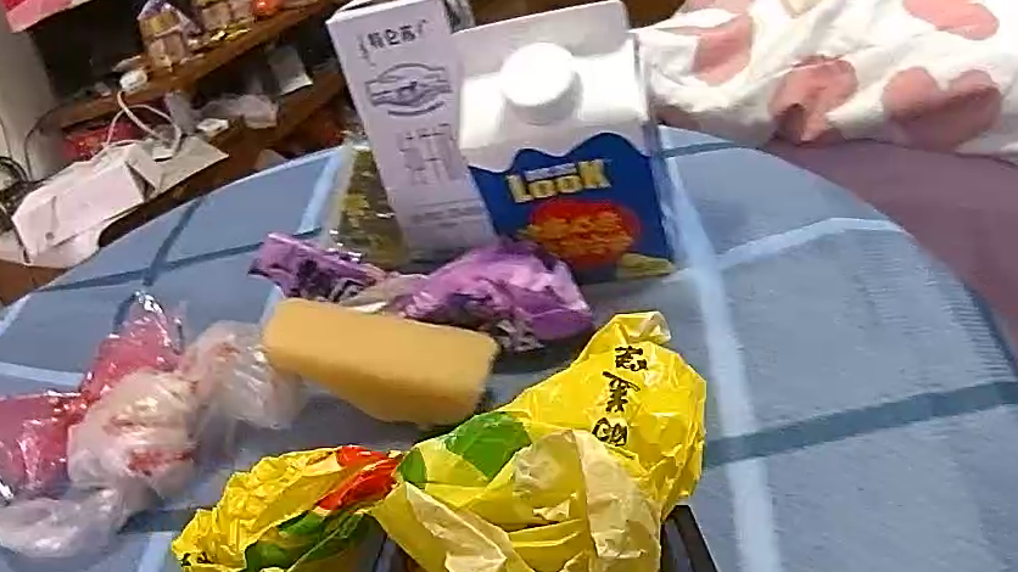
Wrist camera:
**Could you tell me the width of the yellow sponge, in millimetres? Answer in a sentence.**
The estimated width of the yellow sponge is 37 millimetres.

